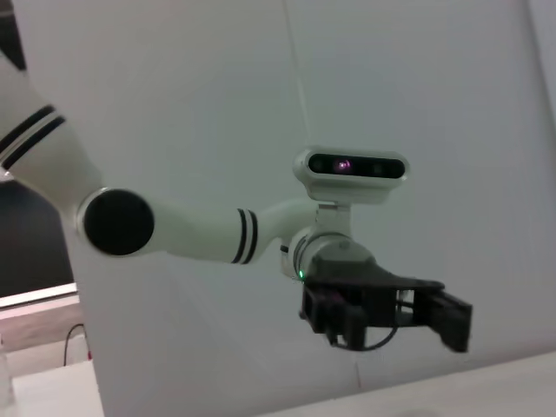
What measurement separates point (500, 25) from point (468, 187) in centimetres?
25.3

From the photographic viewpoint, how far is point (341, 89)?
80.0 centimetres

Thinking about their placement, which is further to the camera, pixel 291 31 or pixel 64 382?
pixel 64 382

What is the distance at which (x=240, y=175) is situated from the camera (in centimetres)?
78.7

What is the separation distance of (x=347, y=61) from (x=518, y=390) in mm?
524

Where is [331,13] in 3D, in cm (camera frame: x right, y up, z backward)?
(7.1, 29.2, -78.8)

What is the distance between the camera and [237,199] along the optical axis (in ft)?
2.583

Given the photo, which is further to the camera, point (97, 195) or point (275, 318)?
point (275, 318)

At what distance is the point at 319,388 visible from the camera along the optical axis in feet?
2.639

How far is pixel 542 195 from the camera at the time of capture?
838mm

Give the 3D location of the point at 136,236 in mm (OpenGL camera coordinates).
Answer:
(-124, -23, -444)

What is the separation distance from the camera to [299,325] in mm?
797

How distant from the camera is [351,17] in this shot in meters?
0.792

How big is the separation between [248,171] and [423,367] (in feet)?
1.341

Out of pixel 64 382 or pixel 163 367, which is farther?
pixel 64 382

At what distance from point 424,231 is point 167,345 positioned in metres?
0.427

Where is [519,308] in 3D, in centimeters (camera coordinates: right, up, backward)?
(37.5, -15.7, -84.3)

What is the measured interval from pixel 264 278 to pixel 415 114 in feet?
1.126

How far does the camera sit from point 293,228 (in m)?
0.538

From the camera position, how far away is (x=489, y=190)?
833 millimetres

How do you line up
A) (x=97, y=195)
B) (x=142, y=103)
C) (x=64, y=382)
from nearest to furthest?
(x=97, y=195) < (x=142, y=103) < (x=64, y=382)

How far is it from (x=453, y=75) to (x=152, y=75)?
1.494 ft

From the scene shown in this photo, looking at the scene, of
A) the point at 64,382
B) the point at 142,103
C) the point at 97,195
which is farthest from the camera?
the point at 64,382
